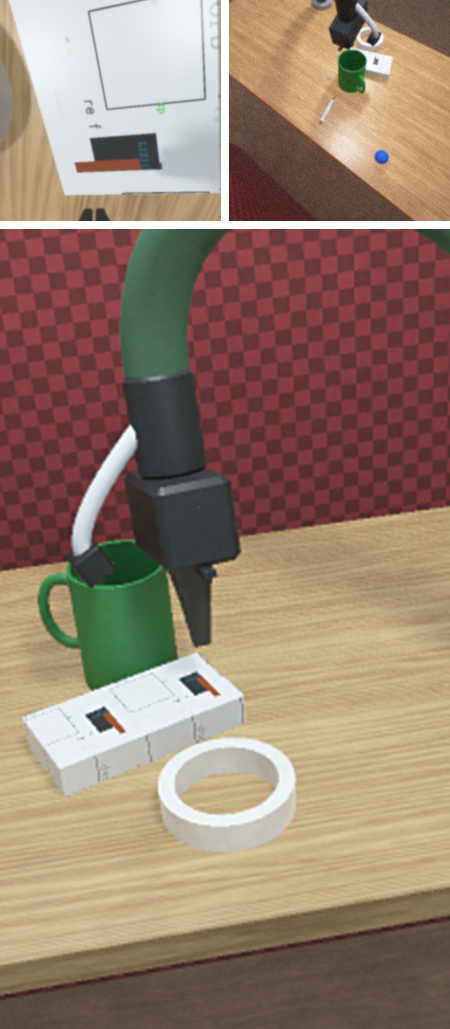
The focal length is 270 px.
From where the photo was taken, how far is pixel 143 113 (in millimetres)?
113

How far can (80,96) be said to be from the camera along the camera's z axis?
0.116 meters

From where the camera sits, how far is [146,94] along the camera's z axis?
11.0 centimetres

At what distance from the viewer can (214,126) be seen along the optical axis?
0.355 feet
